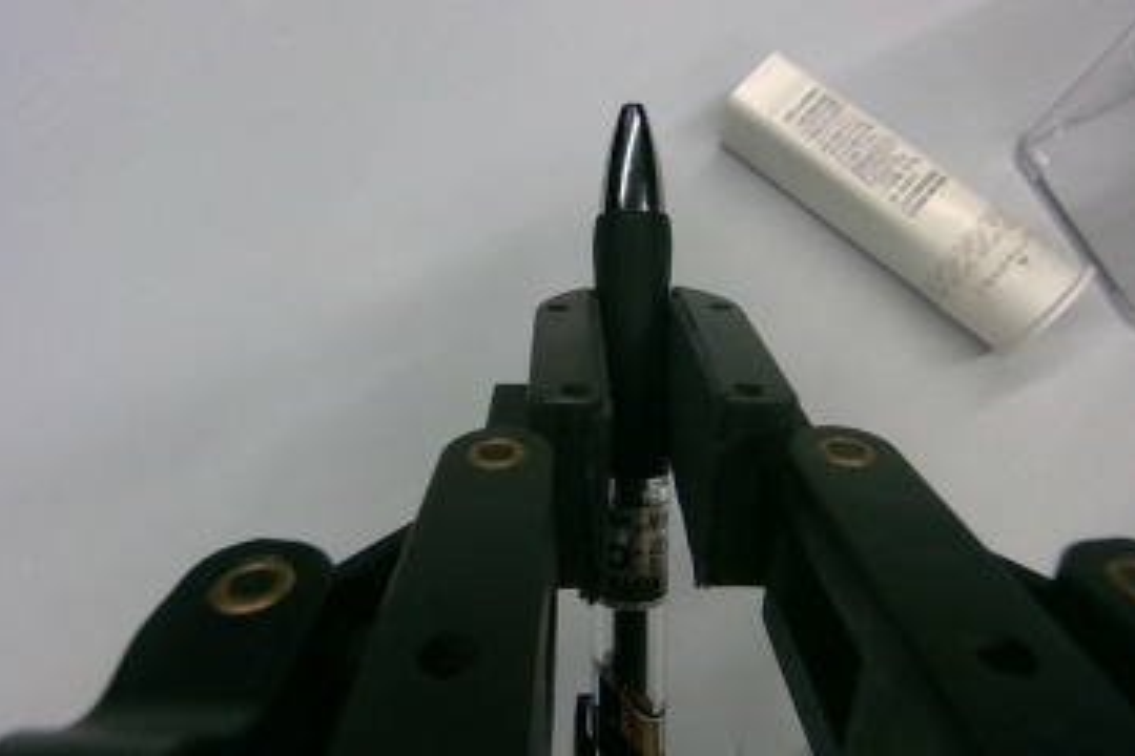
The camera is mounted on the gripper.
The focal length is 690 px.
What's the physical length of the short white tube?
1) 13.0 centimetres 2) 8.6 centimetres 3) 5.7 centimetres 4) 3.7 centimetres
2
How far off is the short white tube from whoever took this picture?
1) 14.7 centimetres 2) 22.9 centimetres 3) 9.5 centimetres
1
